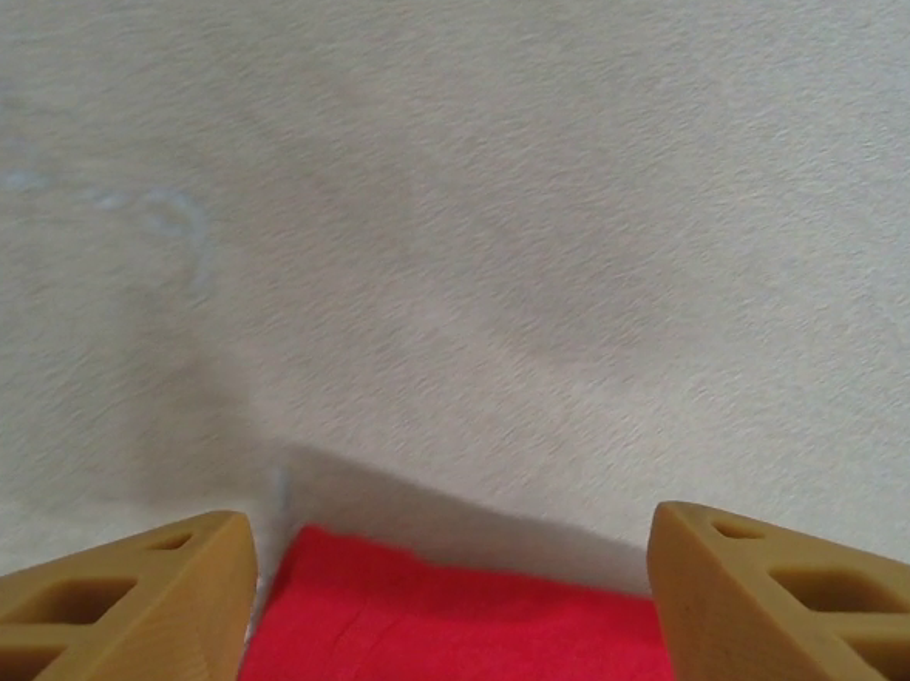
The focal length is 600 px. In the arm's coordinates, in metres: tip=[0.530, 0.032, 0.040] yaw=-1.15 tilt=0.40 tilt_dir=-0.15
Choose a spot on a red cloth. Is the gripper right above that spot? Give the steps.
Red cloth: at (360, 613)
Spot straight below the gripper: (426, 489)
Gap right in the image ≈ -0.012 m
Gap up in the image ≈ -0.022 m
Image right, in the arm's axes = (cos(yaw), sin(yaw)) = (cos(-1.15), sin(-1.15)) = (0.408, -0.913)
Image up, in the arm's axes = (-sin(yaw), cos(yaw)) = (0.913, 0.408)
Move = gap right × image right + gap up × image up = -0.012 × (0.408, -0.913) + (-0.022) × (0.913, 0.408) = (-0.025, 0.002) m
New position = tip + move = (0.530, 0.032) + (-0.025, 0.002) = (0.505, 0.034) m
Distance to move = √((-0.025)² + 0.002²) = 0.025 m
Lined up (within 0.02 m)? 0.025 ≥ 0.02, so no
